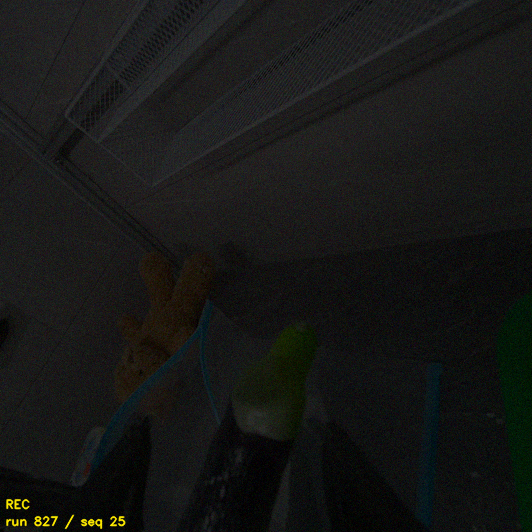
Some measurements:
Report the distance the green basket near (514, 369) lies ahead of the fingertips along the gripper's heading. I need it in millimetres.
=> 105 mm
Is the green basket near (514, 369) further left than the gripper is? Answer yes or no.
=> no
